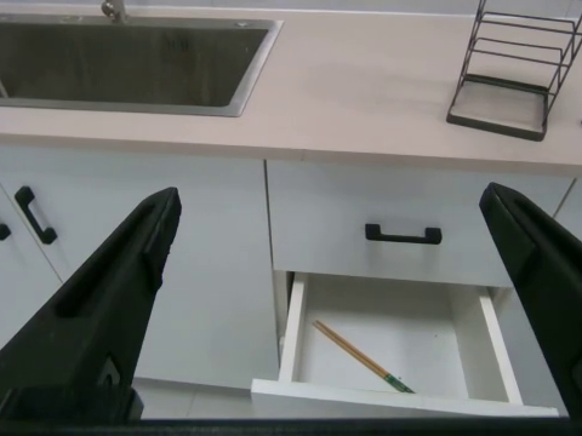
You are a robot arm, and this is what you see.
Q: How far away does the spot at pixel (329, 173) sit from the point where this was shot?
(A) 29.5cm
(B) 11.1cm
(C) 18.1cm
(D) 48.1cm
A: D
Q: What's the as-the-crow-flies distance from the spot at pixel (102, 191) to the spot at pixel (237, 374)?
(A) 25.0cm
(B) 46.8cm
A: B
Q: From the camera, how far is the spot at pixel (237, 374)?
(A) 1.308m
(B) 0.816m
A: B
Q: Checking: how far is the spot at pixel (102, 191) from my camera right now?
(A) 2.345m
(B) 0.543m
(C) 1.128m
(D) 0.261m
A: B
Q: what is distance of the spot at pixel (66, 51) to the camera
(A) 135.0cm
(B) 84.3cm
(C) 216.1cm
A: B
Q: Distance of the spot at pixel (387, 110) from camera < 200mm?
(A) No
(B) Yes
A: A
